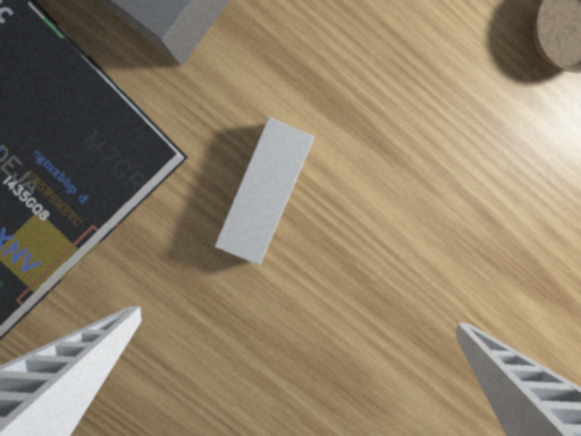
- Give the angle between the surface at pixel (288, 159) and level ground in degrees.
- around 0°
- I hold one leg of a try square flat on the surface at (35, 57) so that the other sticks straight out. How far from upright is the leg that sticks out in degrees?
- around 0°
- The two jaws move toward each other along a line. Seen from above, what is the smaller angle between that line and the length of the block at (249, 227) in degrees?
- around 69°
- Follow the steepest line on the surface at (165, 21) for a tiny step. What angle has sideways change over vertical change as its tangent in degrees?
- around 90°
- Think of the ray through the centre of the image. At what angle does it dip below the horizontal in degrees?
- around 85°
